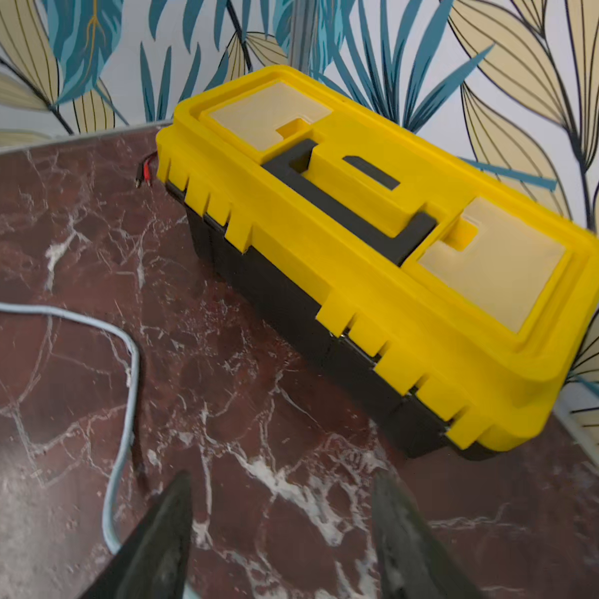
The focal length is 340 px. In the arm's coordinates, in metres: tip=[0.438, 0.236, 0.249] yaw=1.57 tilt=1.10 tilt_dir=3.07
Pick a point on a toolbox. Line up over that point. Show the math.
Toolbox: pixel (379, 259)
Where the gripper would land: (241, 532)
Offset right in the picture ≈ 0.068 m
Offset up in the picture ≈ 0.128 m
Picture right, in the arm's axes = (cos(yaw), sin(yaw)) = (cos(1.57), sin(1.57)) = (0.001, 1.000)
Picture up, in the arm's axes = (-sin(yaw), cos(yaw)) = (-1.000, 0.001)
Move = offset right × picture right + offset up × picture up = 0.068 × (0.001, 1.000) + 0.128 × (-1.000, 0.001) = (-0.128, 0.068) m
New position = tip + move = (0.438, 0.236) + (-0.128, 0.068) = (0.310, 0.304) m
Length of the move = √((-0.128)² + 0.068²) = 0.145 m
Already lined up (within 0.02 m)? 0.145 ≥ 0.02, so no
